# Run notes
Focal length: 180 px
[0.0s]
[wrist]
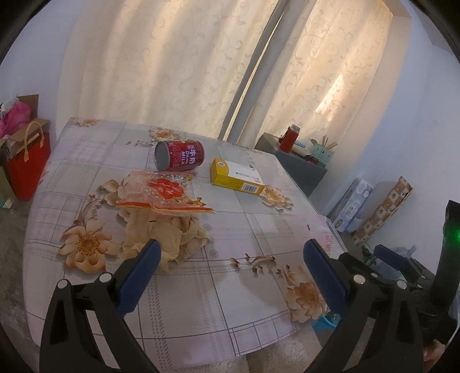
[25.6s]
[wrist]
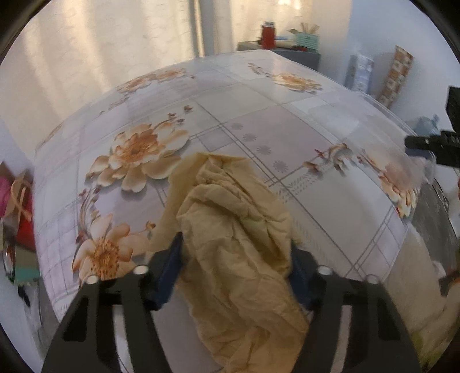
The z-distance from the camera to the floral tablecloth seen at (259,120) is 20.5 centimeters.
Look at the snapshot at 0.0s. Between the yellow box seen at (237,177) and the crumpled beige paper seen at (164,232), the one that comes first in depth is the crumpled beige paper.
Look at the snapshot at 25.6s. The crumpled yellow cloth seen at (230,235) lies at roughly 9.3 centimeters from the camera.
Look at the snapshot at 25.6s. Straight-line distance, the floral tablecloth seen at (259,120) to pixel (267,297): 19.2 centimeters.
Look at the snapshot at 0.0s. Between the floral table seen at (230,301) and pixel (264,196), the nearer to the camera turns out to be the floral table seen at (230,301).
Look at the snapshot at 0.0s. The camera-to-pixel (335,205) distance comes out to 137.3 centimeters.
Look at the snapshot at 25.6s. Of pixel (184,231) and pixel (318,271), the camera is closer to pixel (318,271).
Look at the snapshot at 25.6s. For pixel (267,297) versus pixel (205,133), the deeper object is pixel (205,133).
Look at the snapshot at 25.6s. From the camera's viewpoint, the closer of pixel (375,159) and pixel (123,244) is pixel (123,244).
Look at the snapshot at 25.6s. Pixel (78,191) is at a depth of 15.3 centimeters.
